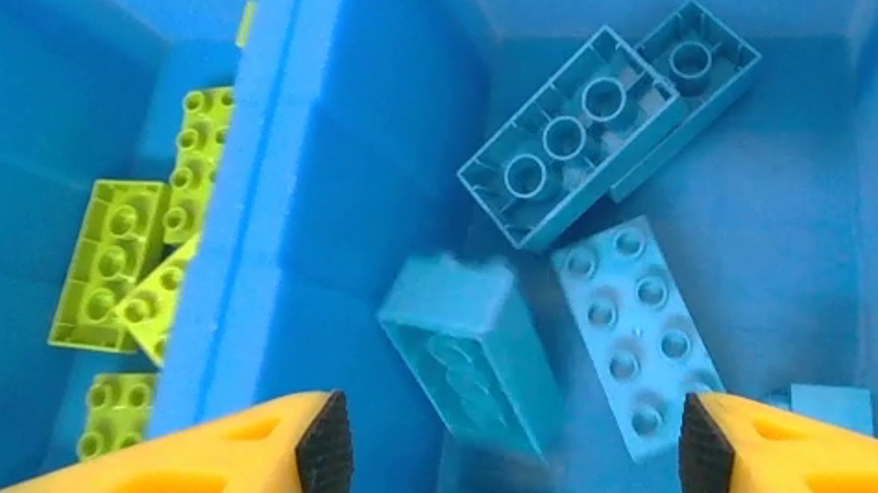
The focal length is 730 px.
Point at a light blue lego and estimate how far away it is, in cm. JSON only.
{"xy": [597, 119], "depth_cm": 21.7}
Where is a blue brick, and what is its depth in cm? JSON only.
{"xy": [457, 318], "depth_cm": 17.6}
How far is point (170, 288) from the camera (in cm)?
24.7
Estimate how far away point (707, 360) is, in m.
0.198
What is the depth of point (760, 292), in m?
0.226
